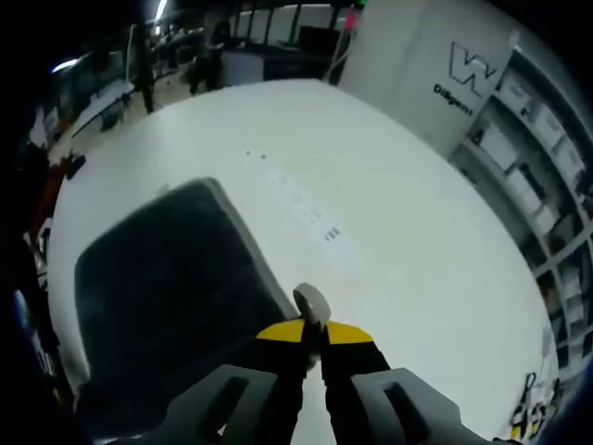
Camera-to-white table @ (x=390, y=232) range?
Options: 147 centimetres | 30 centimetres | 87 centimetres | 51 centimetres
30 centimetres
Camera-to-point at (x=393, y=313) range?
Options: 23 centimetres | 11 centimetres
23 centimetres
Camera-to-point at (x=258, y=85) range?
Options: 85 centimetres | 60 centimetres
60 centimetres
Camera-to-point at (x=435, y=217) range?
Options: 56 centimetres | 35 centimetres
35 centimetres
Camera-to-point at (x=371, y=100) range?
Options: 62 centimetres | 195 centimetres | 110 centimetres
195 centimetres
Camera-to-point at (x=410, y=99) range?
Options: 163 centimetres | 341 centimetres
163 centimetres
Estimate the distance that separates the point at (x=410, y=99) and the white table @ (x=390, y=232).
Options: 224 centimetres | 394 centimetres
224 centimetres
